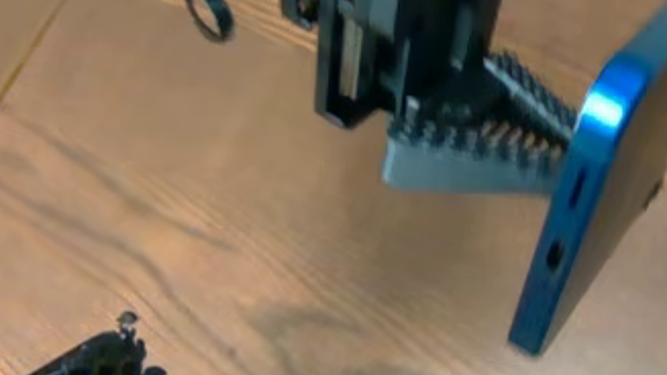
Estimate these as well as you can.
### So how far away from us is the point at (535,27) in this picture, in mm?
498

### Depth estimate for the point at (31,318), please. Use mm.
702

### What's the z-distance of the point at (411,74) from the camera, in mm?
198

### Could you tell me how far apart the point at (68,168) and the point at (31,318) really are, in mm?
153

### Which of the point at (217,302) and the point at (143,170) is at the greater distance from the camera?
point at (143,170)

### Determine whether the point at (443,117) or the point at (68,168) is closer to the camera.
point at (443,117)

